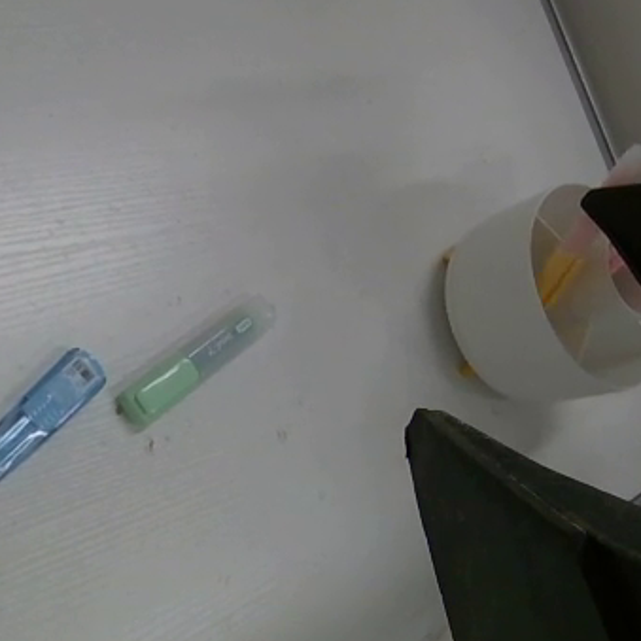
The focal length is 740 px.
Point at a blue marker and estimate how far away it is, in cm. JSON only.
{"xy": [72, 381], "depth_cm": 38.9}
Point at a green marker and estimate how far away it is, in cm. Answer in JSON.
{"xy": [195, 362], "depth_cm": 43.5}
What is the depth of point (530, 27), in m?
0.71
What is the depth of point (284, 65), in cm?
53.4
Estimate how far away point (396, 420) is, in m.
0.51
